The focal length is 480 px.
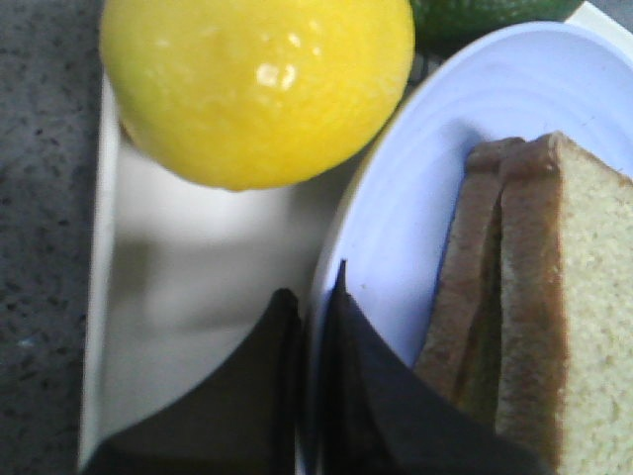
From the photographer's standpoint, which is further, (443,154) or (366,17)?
(443,154)

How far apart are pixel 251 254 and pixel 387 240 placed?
4.7 centimetres

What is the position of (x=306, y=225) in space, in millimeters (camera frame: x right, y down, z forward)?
(-4, 3, 158)

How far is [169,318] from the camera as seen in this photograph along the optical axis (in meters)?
0.13

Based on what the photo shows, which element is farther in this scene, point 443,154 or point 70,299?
point 443,154

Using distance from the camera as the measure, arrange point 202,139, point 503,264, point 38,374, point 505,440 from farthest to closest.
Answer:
1. point 503,264
2. point 38,374
3. point 202,139
4. point 505,440

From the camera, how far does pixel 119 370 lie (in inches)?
4.69

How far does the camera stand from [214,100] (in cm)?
8.5

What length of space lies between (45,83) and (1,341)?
0.196 ft

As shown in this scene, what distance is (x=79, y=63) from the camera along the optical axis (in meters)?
0.12

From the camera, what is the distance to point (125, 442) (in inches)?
2.24

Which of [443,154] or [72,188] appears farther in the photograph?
[443,154]

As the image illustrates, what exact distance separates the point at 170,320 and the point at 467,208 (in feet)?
0.37

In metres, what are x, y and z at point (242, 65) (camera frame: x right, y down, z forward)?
(-0.013, -0.026, 0.085)

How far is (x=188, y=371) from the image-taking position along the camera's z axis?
5.11 inches

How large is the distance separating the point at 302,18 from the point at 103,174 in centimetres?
5.7

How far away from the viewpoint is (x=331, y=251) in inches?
4.72

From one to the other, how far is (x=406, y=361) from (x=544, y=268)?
0.178ft

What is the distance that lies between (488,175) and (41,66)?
0.15 meters

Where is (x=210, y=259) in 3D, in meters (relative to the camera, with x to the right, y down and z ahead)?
(-0.030, 0.012, 0.137)

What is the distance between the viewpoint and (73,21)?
0.398 ft

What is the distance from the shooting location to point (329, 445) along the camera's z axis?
0.312ft

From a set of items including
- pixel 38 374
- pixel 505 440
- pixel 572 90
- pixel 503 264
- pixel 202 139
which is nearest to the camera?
pixel 505 440
